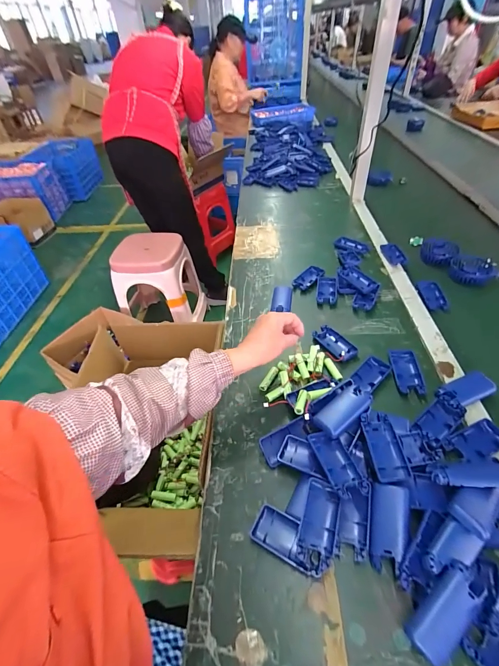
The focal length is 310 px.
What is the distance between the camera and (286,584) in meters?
0.364

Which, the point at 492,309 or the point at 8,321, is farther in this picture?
the point at 8,321

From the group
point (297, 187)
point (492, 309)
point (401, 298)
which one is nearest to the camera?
point (401, 298)

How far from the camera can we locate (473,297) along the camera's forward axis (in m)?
0.857

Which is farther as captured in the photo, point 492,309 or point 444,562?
point 492,309

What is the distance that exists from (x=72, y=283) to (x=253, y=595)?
2.502 m

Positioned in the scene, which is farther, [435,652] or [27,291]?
[27,291]

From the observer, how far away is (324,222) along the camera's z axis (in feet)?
3.342

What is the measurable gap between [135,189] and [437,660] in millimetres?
1840

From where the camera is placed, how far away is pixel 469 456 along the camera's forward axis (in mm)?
443

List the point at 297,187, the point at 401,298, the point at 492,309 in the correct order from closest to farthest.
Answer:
the point at 401,298 < the point at 492,309 < the point at 297,187

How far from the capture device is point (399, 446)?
42.7cm

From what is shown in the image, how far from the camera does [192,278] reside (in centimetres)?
189.2

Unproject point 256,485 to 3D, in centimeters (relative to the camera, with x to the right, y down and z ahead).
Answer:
(1.0, 21.6, 44.5)

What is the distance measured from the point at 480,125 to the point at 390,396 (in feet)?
7.094

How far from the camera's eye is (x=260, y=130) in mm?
1969

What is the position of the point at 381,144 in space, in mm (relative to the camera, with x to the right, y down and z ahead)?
(674, -965, 1601)

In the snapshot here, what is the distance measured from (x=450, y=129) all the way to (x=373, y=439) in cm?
238.8

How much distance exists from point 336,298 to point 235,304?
9.31 inches

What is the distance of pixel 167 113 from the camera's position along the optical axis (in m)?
1.347

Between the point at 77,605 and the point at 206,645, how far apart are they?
213 mm

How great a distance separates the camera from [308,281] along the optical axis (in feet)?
2.530

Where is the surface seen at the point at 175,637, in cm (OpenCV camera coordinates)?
(-9.1, 37.5, 38.5)
